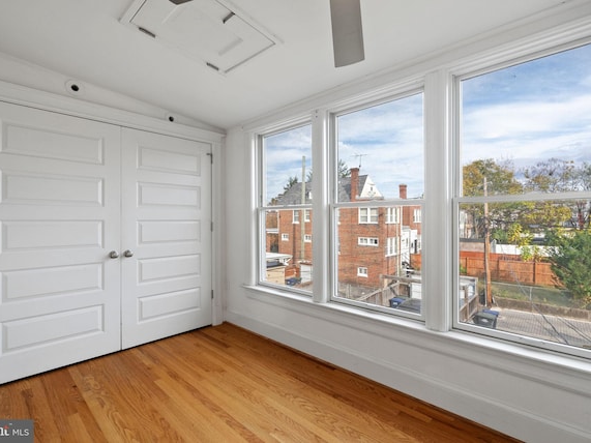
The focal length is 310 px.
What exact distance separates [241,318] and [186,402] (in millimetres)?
1396

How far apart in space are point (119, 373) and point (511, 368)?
2796 mm

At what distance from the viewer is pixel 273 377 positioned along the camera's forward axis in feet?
7.97

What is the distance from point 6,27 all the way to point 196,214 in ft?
6.62

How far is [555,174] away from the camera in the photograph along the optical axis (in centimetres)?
174

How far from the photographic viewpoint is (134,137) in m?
2.96

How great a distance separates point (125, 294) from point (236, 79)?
7.33 feet

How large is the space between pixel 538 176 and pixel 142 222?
125 inches

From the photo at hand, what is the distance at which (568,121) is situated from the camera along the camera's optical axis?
5.58 feet

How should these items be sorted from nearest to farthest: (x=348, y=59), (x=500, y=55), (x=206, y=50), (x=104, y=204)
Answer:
(x=348, y=59) → (x=500, y=55) → (x=206, y=50) → (x=104, y=204)

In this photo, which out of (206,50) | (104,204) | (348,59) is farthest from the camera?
(104,204)

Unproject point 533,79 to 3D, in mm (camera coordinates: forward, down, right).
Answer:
(1804, -831, 1388)

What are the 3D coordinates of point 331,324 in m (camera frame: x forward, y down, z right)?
(2.63, 0.88, 0.31)

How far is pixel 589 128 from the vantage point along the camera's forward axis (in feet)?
5.42

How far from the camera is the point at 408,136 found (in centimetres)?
231

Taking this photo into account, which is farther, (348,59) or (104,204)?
(104,204)

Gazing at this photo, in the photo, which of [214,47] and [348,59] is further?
[214,47]

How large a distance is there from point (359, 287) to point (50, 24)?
287 cm

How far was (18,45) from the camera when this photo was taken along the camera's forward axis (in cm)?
219

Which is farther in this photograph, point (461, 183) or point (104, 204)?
point (104, 204)

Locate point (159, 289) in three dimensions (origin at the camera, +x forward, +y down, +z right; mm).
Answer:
(3156, 699, -1400)

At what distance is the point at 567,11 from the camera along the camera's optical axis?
1.61 meters

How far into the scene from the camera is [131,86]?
8.97 feet
